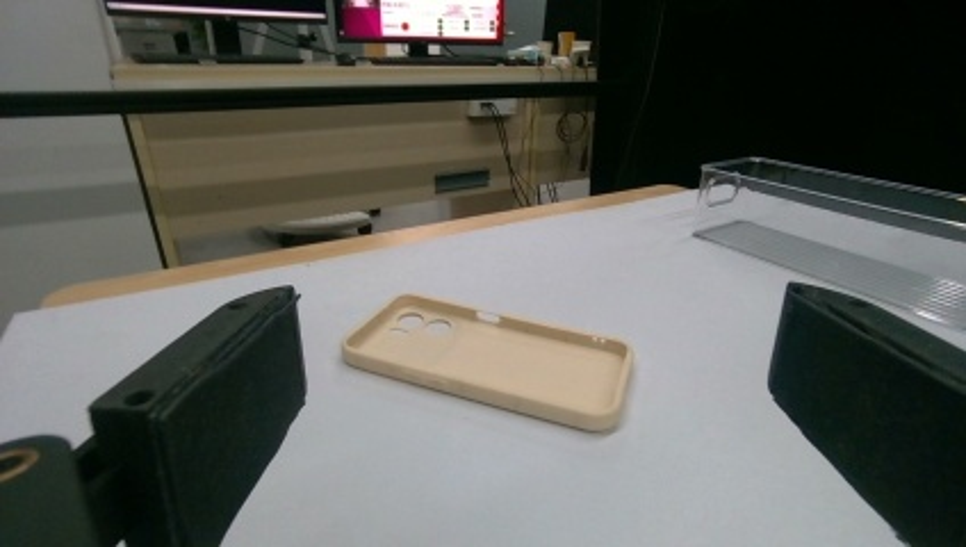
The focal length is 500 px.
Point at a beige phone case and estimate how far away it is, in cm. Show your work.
Pixel: (502, 363)
Edge pixels: (354, 330), (628, 391)
Size in pixels = sqrt((628 - 354)^2 + (391 - 330)^2) = 281 px
Physical size: about 17.3 cm
Depth = focal length * physical size / size in pixels = 500 * 17.3 / 281 = 30.8 cm
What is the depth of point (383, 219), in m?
2.243
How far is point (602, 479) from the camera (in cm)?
22.0
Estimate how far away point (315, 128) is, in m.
1.386
